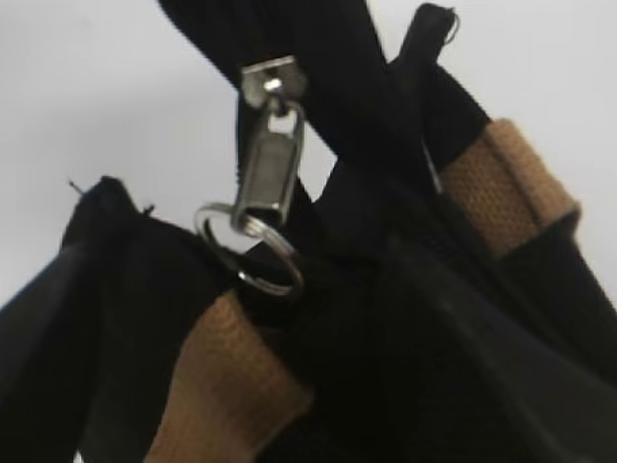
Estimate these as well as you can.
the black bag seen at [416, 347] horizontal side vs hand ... right
